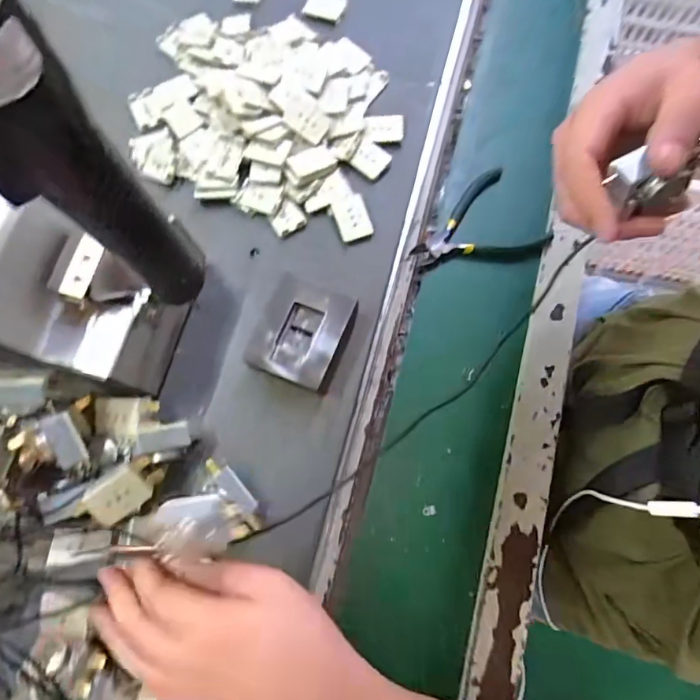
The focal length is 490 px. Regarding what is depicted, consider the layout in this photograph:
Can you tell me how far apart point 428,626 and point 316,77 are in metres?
0.468

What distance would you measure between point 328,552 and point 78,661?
0.584ft

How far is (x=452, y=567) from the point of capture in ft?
1.279

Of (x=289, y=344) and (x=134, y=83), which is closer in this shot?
(x=289, y=344)

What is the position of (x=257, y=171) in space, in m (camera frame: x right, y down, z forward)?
(-0.081, -0.156, 0.429)

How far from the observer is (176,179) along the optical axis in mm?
440

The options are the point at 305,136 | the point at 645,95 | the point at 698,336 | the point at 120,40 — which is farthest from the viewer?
the point at 120,40

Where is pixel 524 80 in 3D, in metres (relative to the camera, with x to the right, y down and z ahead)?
(0.183, -0.281, 0.514)

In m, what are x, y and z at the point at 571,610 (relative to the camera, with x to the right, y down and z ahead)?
(0.207, 0.244, 0.466)

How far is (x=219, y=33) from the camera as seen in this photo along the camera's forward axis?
1.506 ft

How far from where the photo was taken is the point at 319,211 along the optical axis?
429 millimetres

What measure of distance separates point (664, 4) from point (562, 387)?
725 mm

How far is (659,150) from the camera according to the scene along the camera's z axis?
0.768 feet

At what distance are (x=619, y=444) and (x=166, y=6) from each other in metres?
0.587

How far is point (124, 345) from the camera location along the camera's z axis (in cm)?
33.2

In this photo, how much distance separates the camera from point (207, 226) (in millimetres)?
428

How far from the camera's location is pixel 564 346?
0.427 meters

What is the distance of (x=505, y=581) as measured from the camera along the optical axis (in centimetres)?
38.2

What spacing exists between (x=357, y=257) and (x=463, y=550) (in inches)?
10.03

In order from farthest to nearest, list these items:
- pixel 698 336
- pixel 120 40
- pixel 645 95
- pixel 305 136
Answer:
pixel 120 40 → pixel 305 136 → pixel 698 336 → pixel 645 95

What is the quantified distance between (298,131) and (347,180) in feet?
0.201

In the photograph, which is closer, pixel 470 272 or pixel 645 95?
pixel 645 95

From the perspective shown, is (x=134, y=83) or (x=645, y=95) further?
(x=134, y=83)
